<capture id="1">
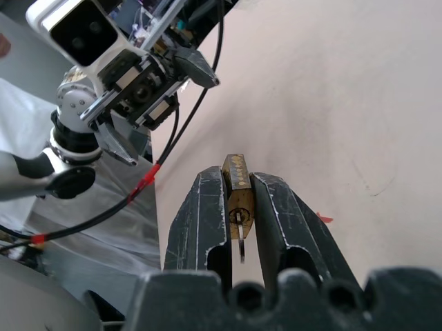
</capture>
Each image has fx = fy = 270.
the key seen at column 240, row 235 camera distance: 3.6 in.
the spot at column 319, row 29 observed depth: 12.1 in.
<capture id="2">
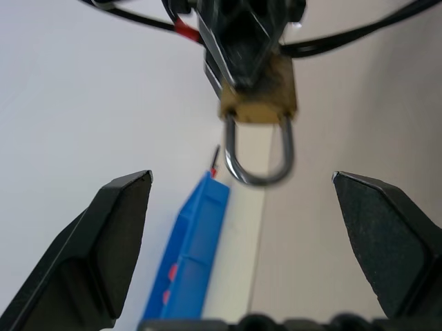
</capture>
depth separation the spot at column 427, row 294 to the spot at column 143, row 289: 20.2 in.
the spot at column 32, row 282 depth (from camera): 2.2 in.
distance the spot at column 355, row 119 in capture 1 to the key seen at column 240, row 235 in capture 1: 6.3 in.
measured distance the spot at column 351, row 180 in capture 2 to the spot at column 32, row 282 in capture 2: 3.7 in.
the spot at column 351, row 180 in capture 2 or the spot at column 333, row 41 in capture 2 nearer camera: The spot at column 351, row 180 in capture 2.
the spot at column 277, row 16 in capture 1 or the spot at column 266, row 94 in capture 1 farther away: The spot at column 277, row 16 in capture 1.
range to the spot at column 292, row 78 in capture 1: 11.6 in.
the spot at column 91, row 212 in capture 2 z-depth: 2.7 in.
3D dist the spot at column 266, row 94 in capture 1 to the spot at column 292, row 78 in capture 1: 1.3 in.
